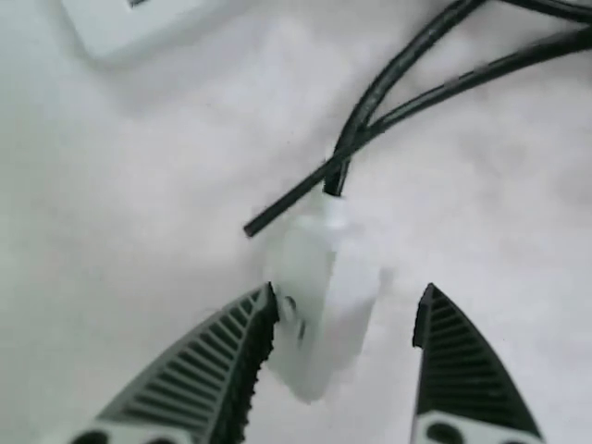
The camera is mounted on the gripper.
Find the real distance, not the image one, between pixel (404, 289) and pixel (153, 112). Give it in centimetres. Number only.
9.3
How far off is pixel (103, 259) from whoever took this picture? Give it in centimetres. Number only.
13.6
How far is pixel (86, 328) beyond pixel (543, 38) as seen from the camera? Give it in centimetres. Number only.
3.7
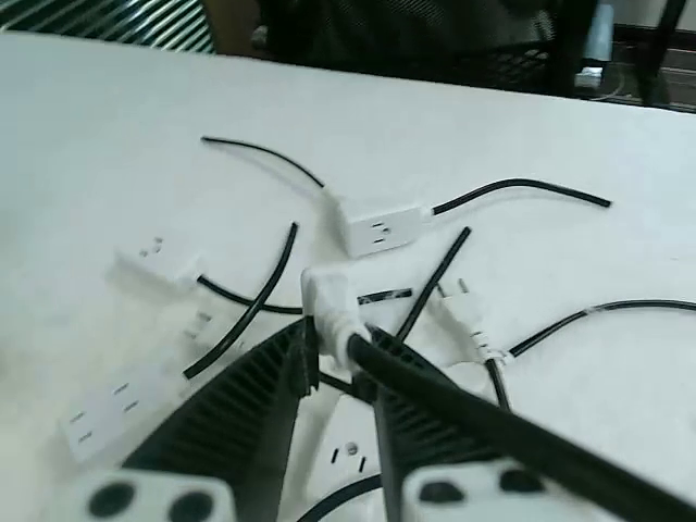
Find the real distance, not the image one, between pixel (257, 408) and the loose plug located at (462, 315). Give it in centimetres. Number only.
17.4
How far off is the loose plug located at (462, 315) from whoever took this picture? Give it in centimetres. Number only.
25.4
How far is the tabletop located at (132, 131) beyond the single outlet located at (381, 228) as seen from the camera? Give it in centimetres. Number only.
10.6
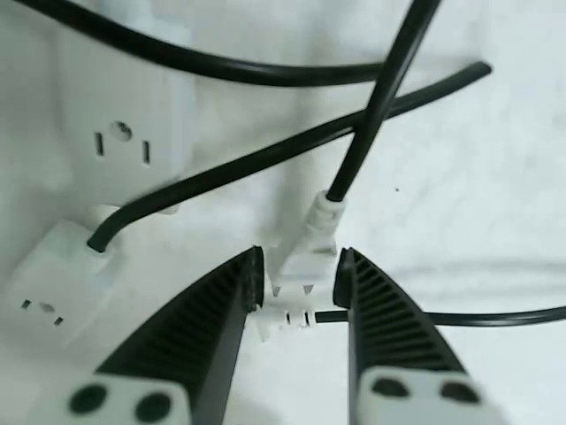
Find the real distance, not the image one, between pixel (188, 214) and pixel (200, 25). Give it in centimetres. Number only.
6.1
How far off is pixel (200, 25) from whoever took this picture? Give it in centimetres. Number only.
10.3
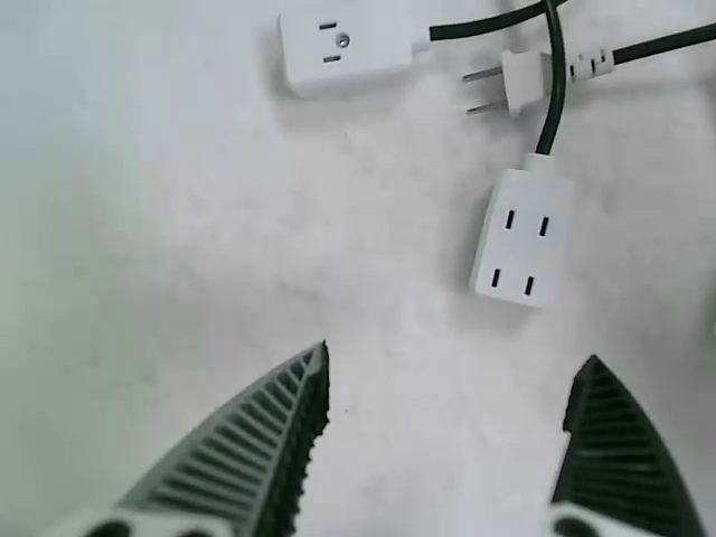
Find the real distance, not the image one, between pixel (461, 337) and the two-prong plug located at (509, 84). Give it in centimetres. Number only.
9.9
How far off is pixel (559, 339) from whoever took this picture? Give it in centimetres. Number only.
20.1
